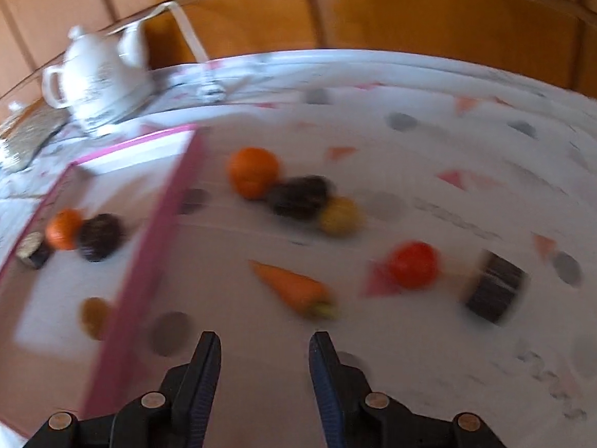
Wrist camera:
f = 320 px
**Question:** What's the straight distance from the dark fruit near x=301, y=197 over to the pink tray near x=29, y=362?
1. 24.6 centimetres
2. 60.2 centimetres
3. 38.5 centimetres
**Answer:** 1

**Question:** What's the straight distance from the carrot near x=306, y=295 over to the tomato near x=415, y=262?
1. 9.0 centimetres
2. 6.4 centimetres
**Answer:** 2

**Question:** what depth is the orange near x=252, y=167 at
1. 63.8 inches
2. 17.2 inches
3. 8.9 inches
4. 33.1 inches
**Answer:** 3

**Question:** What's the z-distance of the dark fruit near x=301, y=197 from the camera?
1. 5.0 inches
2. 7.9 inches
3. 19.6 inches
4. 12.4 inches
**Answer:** 2

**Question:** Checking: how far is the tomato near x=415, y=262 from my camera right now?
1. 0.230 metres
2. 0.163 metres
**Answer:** 2

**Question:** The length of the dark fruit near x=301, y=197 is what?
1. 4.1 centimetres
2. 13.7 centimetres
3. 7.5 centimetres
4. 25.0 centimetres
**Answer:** 1

